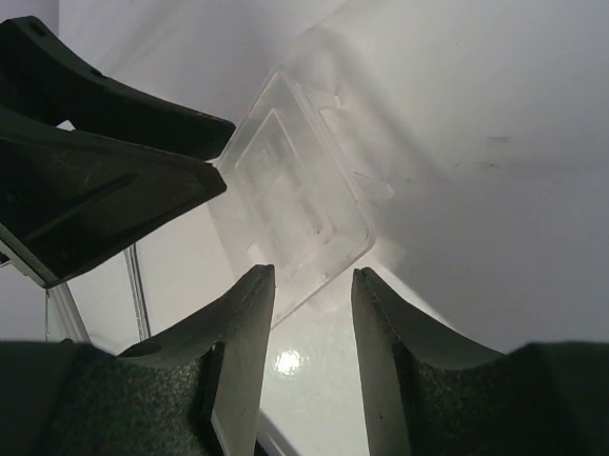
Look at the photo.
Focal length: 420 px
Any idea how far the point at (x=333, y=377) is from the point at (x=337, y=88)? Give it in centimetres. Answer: 12.5 cm
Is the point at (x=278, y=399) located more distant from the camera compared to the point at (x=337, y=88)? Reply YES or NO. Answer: YES
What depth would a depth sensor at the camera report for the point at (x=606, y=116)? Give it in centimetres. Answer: 9.8 cm
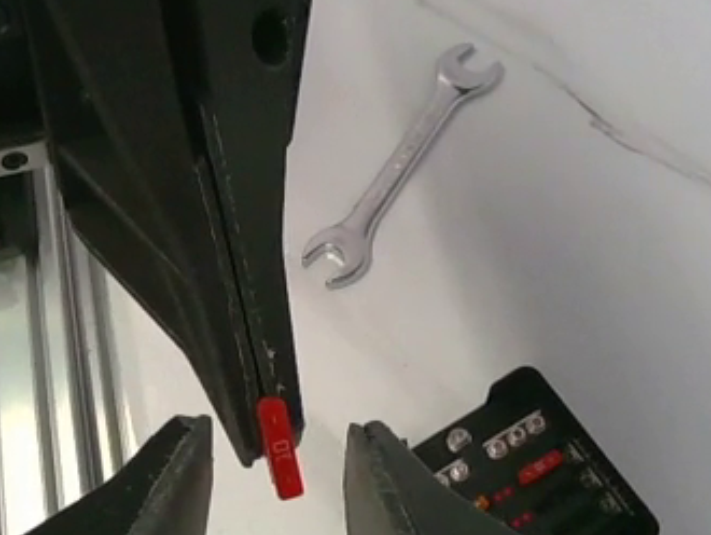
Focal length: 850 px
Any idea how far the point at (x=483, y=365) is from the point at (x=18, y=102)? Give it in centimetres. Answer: 26.7 cm
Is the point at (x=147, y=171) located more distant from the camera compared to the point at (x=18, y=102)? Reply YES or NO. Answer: NO
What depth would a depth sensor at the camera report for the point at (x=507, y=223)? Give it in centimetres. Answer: 44.5 cm
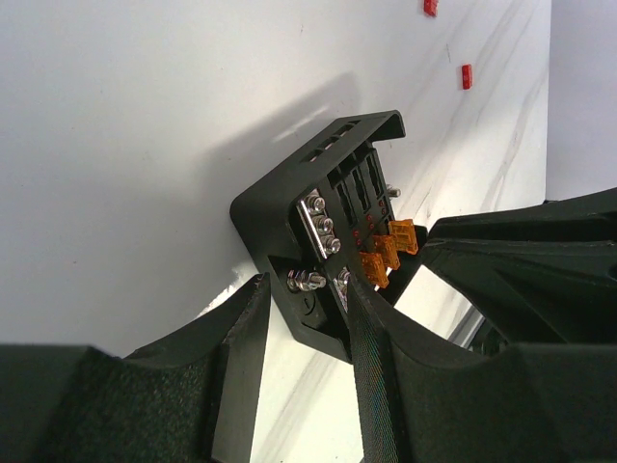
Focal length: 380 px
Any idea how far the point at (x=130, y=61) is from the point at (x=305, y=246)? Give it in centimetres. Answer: 8.5 cm
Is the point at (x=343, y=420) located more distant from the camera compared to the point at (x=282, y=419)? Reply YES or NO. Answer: YES
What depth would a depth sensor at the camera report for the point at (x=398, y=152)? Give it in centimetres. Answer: 23.8 cm
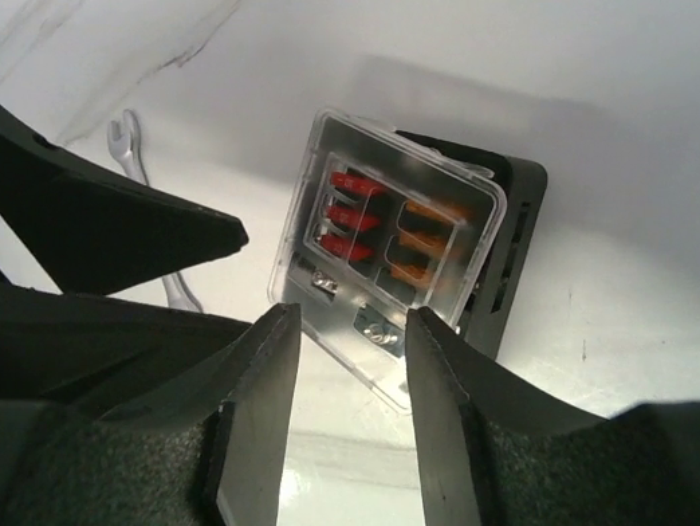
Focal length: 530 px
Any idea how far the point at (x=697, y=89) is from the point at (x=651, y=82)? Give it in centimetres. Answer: 1.3 cm
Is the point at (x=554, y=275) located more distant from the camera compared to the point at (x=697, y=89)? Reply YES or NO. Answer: YES
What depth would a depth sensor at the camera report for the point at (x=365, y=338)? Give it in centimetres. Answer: 19.8 cm
